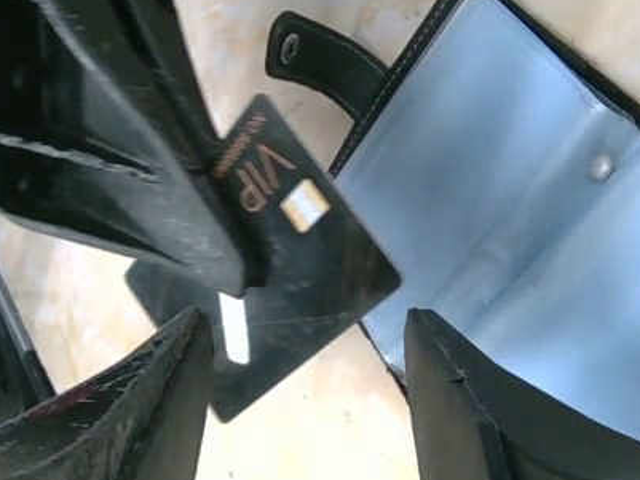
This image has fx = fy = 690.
please estimate depth for the spot at (x=75, y=378)
(1) 8 inches
(2) 16 inches
2
please estimate depth for the spot at (x=297, y=321)
(1) 7 inches
(2) 4 inches
1
please estimate depth for the spot at (x=513, y=287)
(1) 15 inches
(2) 3 inches
(3) 7 inches
3
please estimate depth for the spot at (x=45, y=434)
(1) 3 inches
(2) 2 inches
1
please estimate depth for the spot at (x=358, y=279)
(1) 11 inches
(2) 2 inches
(3) 6 inches
(4) 4 inches
3
please estimate depth for the spot at (x=288, y=208)
(1) 13 inches
(2) 6 inches
2
How far is the spot at (x=141, y=247) from where the picture was taken?
(1) 69 inches
(2) 15 inches
(3) 32 inches
(4) 7 inches
4
The spot at (x=141, y=247) to the spot at (x=45, y=434), how far?
(1) 4 inches
(2) 3 inches
1
